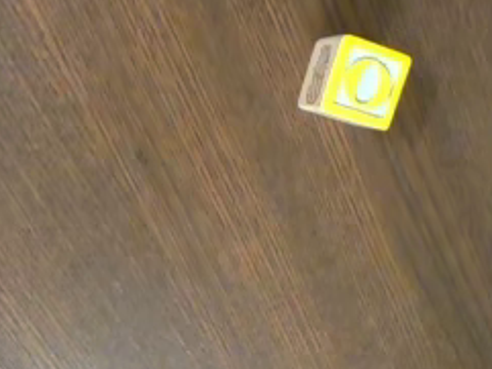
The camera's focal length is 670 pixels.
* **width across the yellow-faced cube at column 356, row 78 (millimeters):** 39
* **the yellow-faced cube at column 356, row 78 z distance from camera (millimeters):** 257
